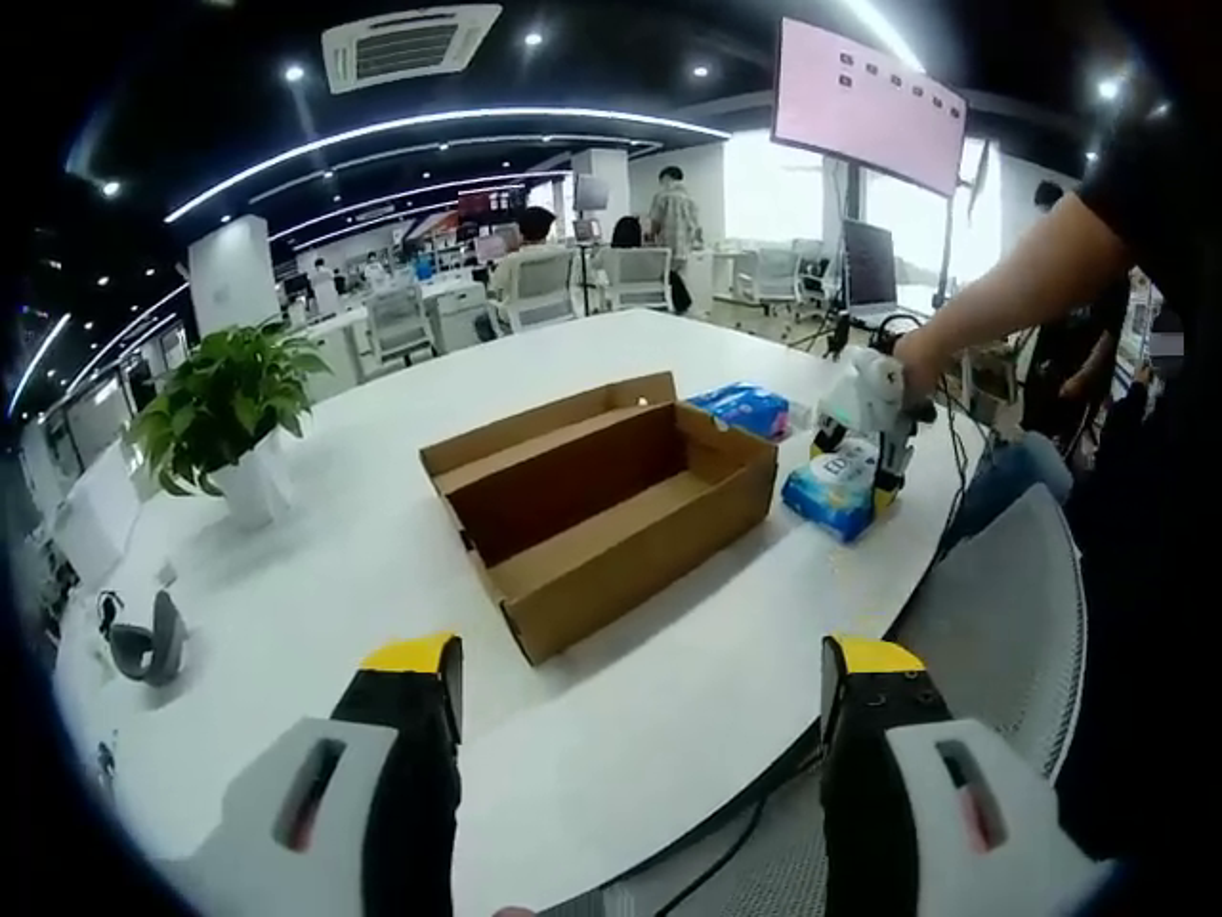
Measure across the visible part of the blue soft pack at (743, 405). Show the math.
True size ≈ 12.6 cm
Endpoints: (707, 392), (788, 422)
Size in the image = √((788 − 707)² + (422 − 392)²) = 86 px
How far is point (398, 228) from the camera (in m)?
4.718
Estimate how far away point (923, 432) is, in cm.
57.8
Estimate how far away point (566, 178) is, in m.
5.236
